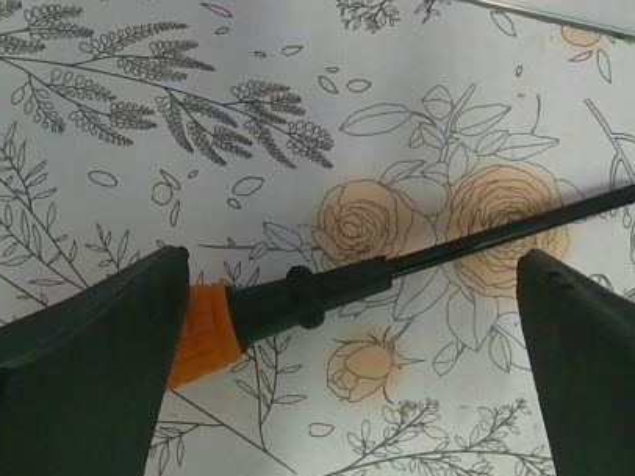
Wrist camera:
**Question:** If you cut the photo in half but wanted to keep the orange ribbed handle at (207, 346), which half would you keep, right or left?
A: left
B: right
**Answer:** A

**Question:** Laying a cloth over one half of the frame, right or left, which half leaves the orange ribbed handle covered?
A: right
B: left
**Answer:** B

